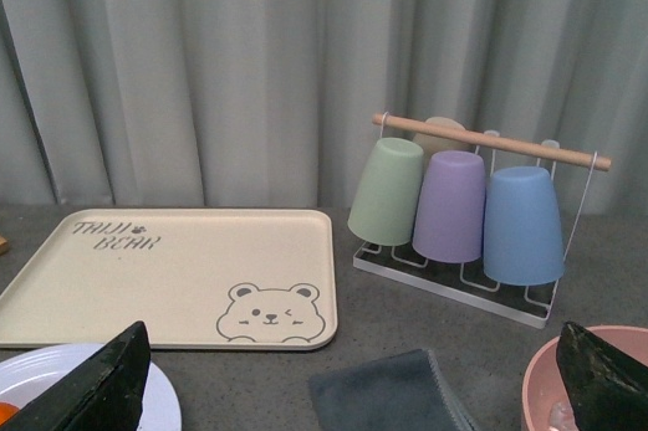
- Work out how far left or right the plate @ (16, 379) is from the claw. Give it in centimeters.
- 26.3cm to the left
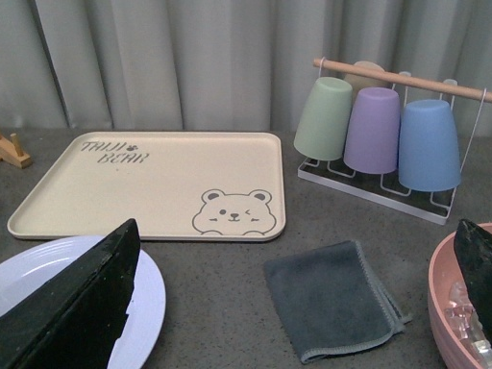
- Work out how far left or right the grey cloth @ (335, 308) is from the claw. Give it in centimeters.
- 7.4cm to the right
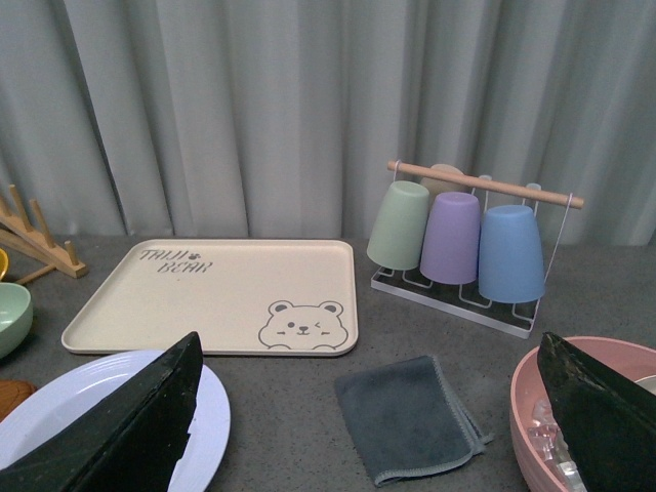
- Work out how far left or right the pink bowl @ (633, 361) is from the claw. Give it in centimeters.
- 28.2cm to the right
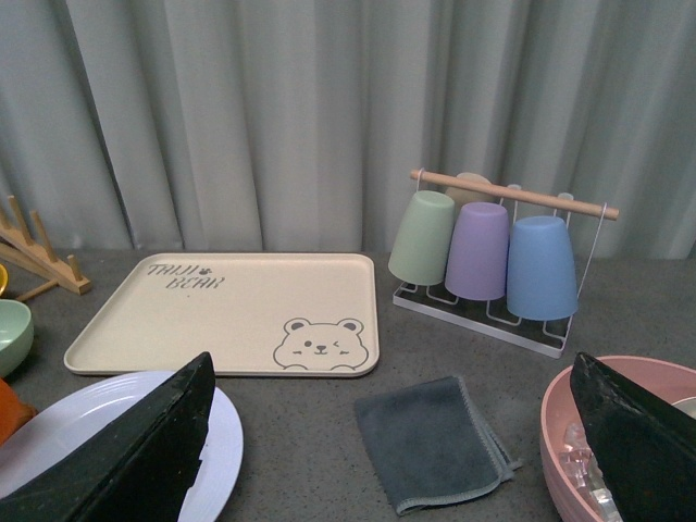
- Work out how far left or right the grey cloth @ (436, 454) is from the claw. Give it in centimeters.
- 7.4cm to the right
